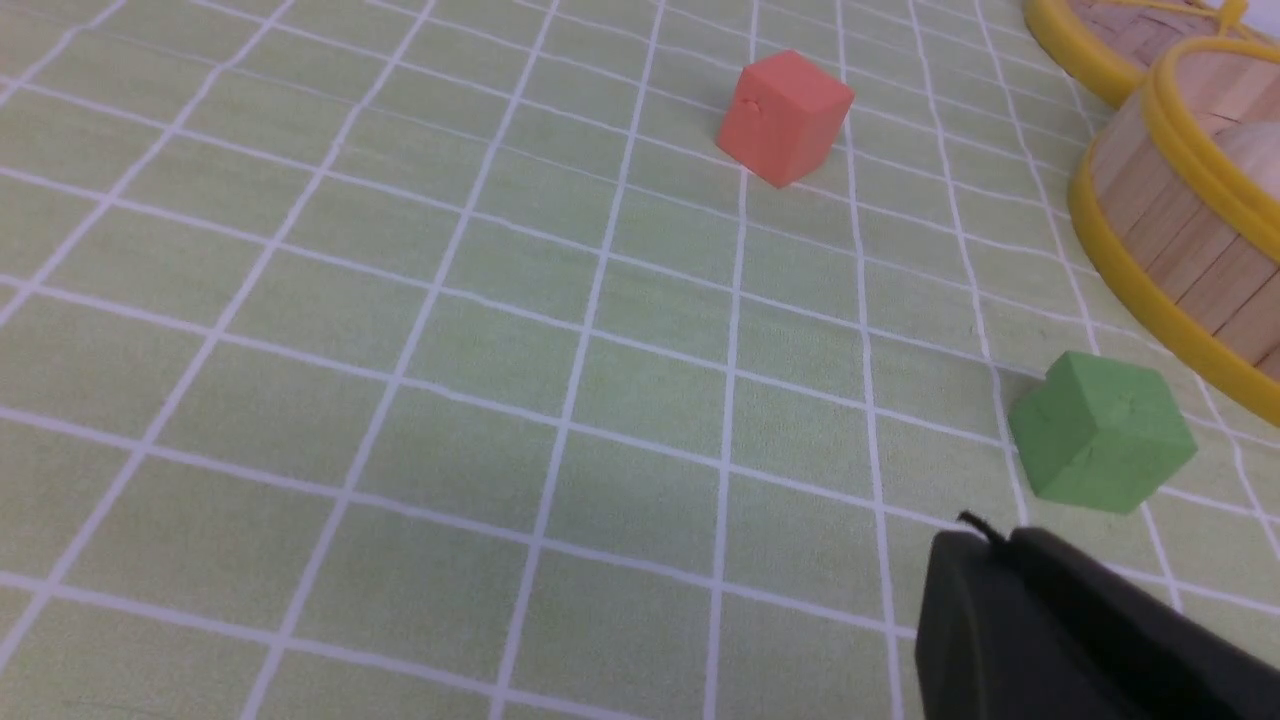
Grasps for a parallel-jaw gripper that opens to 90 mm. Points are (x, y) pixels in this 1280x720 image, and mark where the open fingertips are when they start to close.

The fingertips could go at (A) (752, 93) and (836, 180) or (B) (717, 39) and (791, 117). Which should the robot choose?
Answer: A

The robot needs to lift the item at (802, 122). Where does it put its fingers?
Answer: [[725, 102], [831, 175]]

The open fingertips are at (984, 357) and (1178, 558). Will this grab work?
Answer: Yes

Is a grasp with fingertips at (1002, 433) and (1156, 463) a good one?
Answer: Yes

